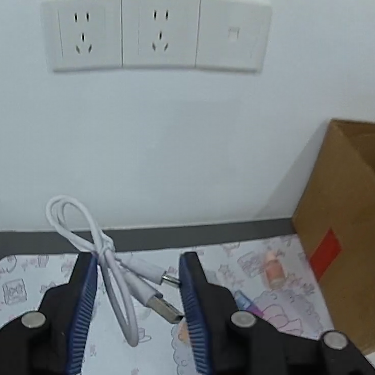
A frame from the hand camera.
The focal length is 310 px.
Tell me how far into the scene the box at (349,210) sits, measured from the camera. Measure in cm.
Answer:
Looks like 38.7 centimeters.
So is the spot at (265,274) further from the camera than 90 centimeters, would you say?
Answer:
No.
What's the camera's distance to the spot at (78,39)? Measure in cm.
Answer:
I'd estimate 28.9 centimeters.
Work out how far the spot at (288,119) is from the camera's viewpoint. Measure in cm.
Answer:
That's 41.7 centimeters.
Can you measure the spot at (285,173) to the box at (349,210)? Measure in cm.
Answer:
Somewhere around 13.2 centimeters.
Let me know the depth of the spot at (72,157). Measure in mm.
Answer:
The spot at (72,157) sits about 396 millimeters away.
